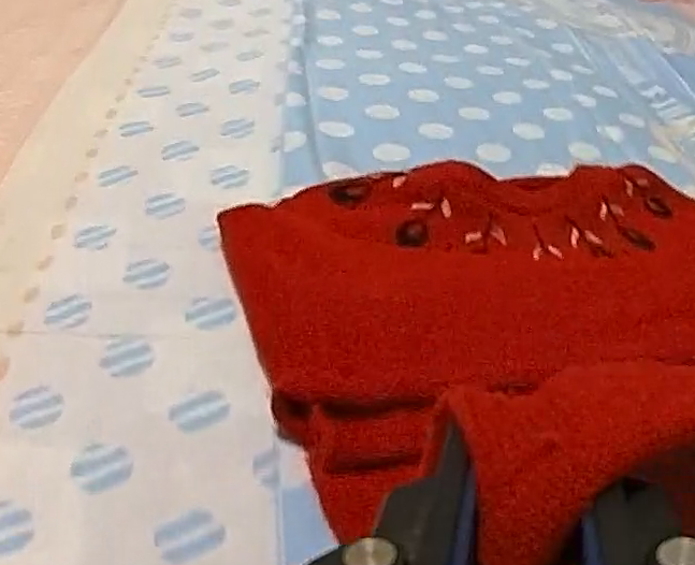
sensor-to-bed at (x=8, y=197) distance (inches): 17.4
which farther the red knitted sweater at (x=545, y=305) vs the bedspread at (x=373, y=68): bedspread
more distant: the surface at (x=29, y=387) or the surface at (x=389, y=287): surface at (x=389, y=287)
